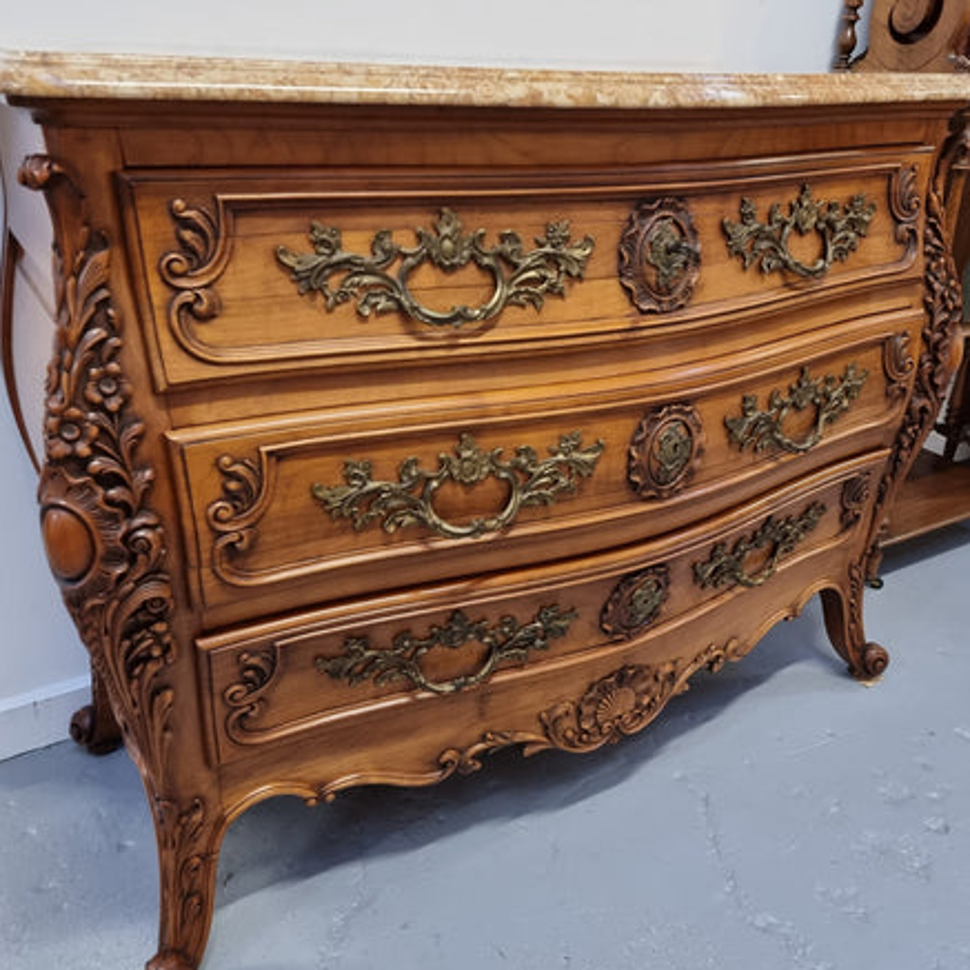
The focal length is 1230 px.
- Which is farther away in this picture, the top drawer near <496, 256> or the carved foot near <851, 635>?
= carved foot
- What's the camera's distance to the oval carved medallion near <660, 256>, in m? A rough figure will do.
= 1.40
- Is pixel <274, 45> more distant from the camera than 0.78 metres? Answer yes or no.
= yes
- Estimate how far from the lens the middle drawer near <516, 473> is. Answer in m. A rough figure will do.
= 1.42
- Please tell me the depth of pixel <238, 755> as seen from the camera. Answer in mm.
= 1448
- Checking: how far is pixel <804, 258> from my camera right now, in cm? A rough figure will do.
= 158
